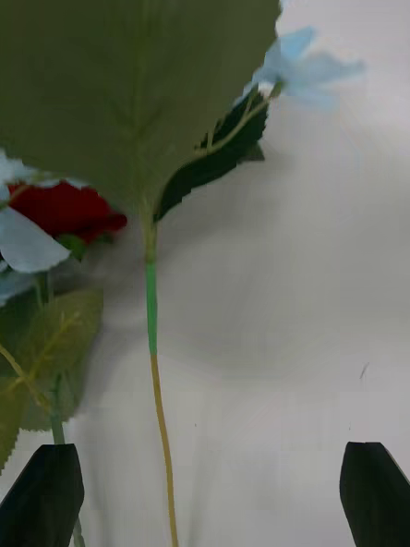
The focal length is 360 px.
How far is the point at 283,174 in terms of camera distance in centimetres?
19.1

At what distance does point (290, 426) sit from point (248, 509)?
0.152 feet

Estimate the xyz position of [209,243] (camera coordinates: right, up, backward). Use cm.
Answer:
(0.2, 1.7, -20.1)

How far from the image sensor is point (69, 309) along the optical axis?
7.32 inches

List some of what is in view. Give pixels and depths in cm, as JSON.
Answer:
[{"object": "red rose", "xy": [65, 209], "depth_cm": 19.6}]

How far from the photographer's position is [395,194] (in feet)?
0.564

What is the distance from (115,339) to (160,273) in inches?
1.85

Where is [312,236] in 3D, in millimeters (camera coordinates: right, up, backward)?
(54, 19, -182)

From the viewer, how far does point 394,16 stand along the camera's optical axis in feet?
0.597

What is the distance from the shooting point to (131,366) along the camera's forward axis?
0.679 feet

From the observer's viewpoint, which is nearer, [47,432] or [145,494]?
[145,494]

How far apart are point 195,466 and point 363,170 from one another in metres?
0.173

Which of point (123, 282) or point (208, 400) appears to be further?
point (123, 282)

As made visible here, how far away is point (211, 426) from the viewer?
7.38 inches

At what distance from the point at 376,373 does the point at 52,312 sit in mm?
159

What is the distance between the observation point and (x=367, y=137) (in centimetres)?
17.9

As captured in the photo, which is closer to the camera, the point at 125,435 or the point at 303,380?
the point at 303,380

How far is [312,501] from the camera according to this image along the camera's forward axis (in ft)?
0.549
